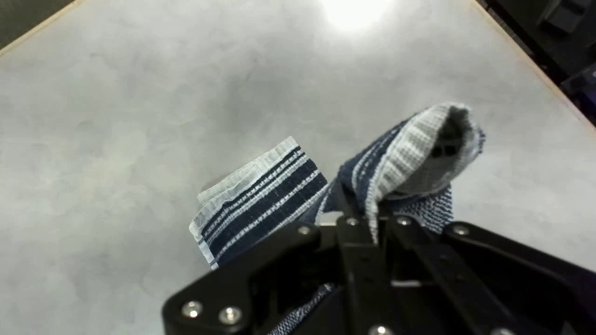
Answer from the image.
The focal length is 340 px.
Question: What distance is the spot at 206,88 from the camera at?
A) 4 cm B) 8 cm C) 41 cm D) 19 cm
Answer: C) 41 cm

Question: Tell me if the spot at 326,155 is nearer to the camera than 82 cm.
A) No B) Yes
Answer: B) Yes

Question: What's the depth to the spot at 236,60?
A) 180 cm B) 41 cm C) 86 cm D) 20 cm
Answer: B) 41 cm

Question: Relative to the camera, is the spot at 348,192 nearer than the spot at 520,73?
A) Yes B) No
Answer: A) Yes

